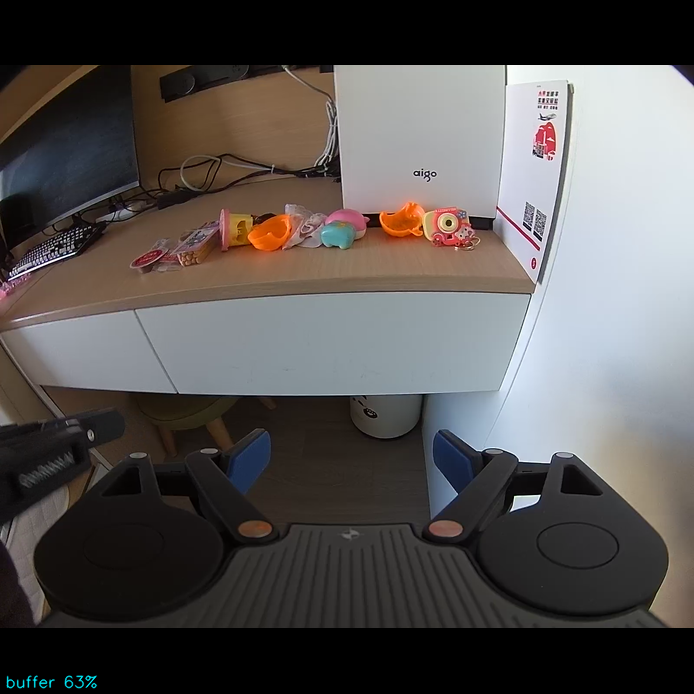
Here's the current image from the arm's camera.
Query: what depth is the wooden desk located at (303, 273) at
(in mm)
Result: 348
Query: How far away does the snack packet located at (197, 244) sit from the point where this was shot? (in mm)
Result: 392
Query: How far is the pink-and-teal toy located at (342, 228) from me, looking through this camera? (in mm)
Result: 370
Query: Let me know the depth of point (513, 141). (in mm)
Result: 301
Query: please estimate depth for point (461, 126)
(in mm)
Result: 327
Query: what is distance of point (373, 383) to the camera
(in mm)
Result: 418
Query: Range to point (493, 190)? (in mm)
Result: 382
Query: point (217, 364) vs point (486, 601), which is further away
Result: point (217, 364)
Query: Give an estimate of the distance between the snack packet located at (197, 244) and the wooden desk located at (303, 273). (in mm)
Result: 176
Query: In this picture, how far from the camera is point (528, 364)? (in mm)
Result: 358
